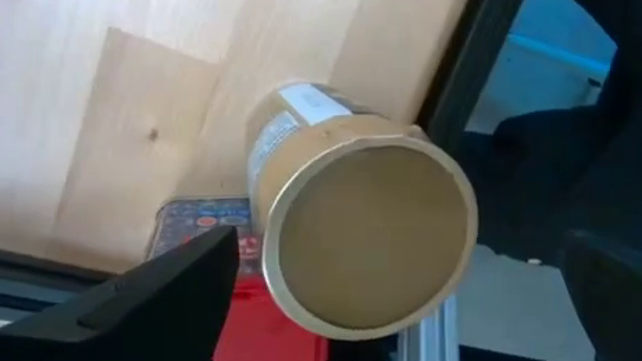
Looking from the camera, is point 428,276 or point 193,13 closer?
point 428,276

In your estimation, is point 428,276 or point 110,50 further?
point 110,50

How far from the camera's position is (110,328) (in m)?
0.06

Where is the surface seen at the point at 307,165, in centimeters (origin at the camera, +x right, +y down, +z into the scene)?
(-0.3, -0.4, 10.8)

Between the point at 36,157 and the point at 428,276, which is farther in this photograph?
the point at 36,157

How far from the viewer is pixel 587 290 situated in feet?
0.30

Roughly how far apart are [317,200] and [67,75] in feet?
0.45

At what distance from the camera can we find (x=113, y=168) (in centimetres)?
20.6

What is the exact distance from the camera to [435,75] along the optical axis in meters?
0.22

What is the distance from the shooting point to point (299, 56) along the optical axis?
0.678 feet

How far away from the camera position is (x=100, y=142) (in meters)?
0.20

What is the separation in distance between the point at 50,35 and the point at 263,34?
0.276 ft

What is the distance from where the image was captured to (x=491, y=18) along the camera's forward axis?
0.697ft

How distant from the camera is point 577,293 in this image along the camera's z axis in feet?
0.31

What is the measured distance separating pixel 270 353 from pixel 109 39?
140 millimetres

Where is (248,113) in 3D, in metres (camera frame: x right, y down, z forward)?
(-0.033, -0.031, 0.210)

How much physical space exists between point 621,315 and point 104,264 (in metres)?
0.21

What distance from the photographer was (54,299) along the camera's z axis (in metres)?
0.20

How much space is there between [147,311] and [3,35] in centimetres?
16.5

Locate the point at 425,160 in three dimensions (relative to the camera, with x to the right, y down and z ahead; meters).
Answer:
(0.027, -0.005, 0.115)

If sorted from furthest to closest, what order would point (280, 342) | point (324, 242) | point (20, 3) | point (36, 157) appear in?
point (36, 157) → point (20, 3) → point (280, 342) → point (324, 242)

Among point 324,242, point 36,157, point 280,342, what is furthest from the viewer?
point 36,157

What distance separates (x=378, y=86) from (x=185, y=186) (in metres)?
0.10
